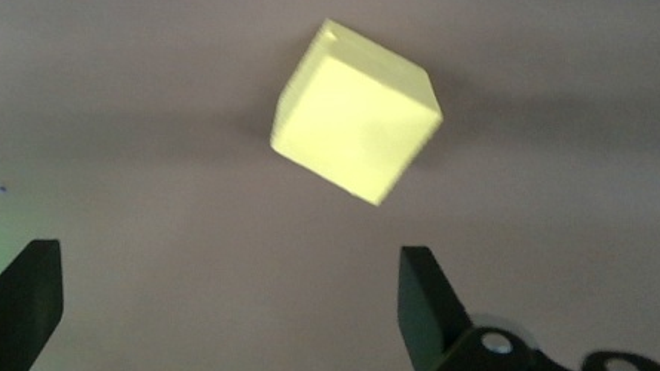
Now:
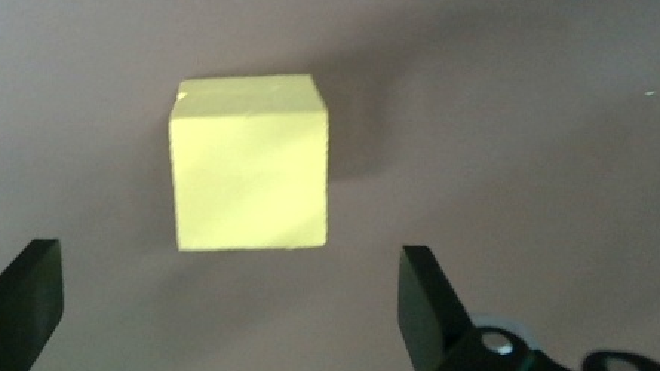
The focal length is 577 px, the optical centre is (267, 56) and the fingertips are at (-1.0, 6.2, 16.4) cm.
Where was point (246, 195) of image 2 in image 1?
[344, 139]
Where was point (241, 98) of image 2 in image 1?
[377, 64]
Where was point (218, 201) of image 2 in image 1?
[322, 131]
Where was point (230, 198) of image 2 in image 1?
[332, 134]
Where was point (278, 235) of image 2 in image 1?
[348, 178]
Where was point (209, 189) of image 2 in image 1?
[320, 119]
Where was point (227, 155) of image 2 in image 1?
[350, 102]
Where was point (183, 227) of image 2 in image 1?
[284, 134]
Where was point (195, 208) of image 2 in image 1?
[300, 126]
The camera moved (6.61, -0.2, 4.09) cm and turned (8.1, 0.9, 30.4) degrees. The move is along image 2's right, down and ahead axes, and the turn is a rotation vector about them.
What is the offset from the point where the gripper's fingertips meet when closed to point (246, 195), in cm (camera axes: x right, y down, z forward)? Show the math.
Match in image 1: (344, 139)
Lens distortion: small
With the camera's turn undone = (344, 139) rotated by (-8.1, -0.9, -30.4) degrees = (391, 170)
Parallax in x = 391 − 246 = 145 px
Pixels from centre = 391 − 267 = 124 px
Depth = (focal length × move right − pixels from centre × move ahead) ÷ parallax = (577 × 6.61 − 124 × 4.09) ÷ 145 = (3813.97 − 507.16) ÷ 145 = 3306.81 ÷ 145 = 22.8 cm
Right of the camera = (x − centre x) × depth ÷ focal length = (246 − 267) × 22.8 ÷ 577 = -0.8 cm
Down from the camera = (y − centre y) × depth ÷ focal length = (195 − 56) × 22.8 ÷ 577 = 5.5 cm
From the fingertips = (right, down, depth) − fingertips = (-0.8, 5.5, 22.8) − (-1.0, 6.2, 16.4) = (0.2, -0.7, 6.4) cm
Between the fingers? no
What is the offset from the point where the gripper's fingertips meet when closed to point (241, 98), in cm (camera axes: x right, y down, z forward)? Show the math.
Match in image 1: (377, 64)
Lens distortion: small
With the camera's turn undone = (377, 64) rotated by (-8.1, -0.9, -30.4) degrees = (379, 87)
Parallax in x = 379 − 241 = 138 px
Pixels from centre = 379 − 267 = 112 px
Depth = (focal length × move right − pixels from centre × move ahead) ÷ parallax = (577 × 6.61 − 112 × 4.09) ÷ 138 = (3813.97 − 458.08) ÷ 138 = 3355.89 ÷ 138 = 24.3 cm
Right of the camera = (x − centre x) × depth ÷ focal length = (241 − 267) × 24.3 ÷ 577 = -1.1 cm
Down from the camera = (y − centre y) × depth ÷ focal length = (98 − 56) × 24.3 ÷ 577 = 1.8 cm
From the fingertips = (right, down, depth) − fingertips = (-1.1, 1.8, 24.3) − (-1.0, 6.2, 16.4) = (-0.1, -4.4, 7.9) cm
Between the fingers? no
